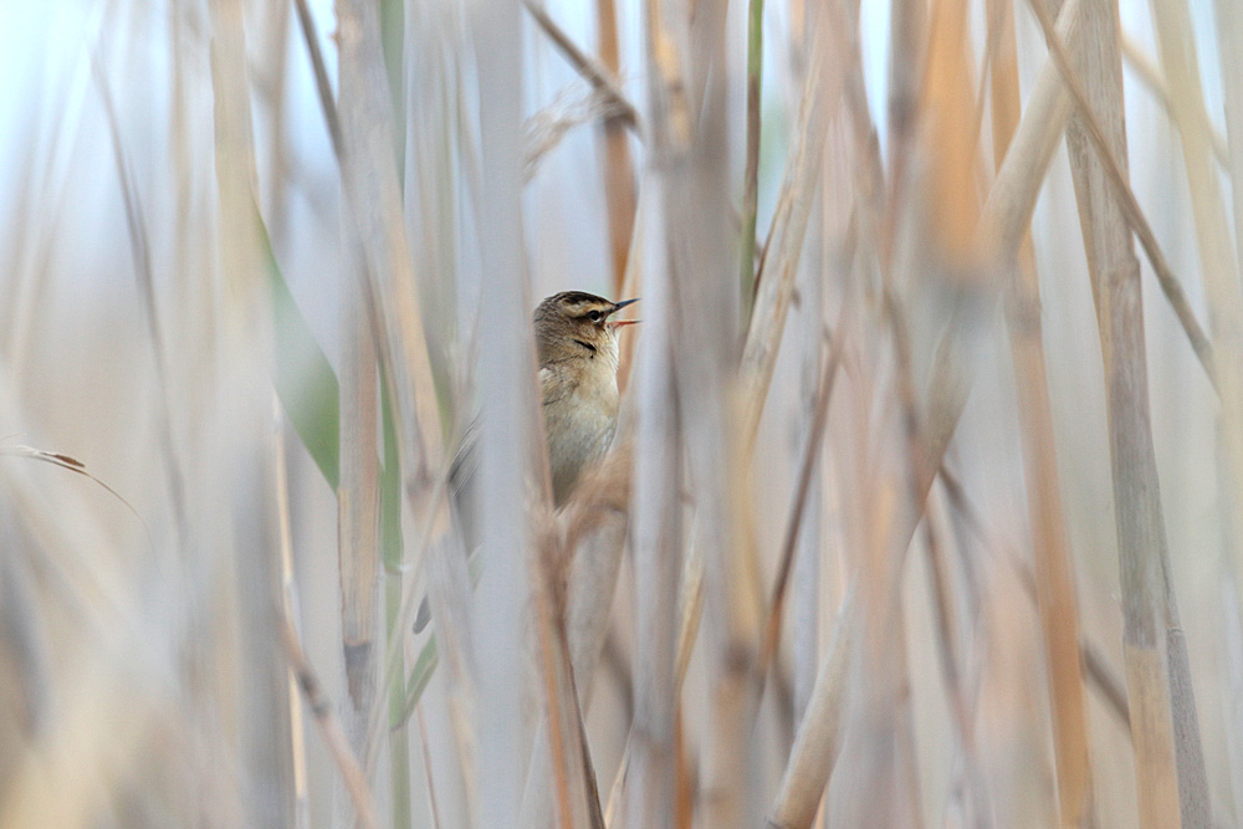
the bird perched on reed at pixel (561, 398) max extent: 115 mm
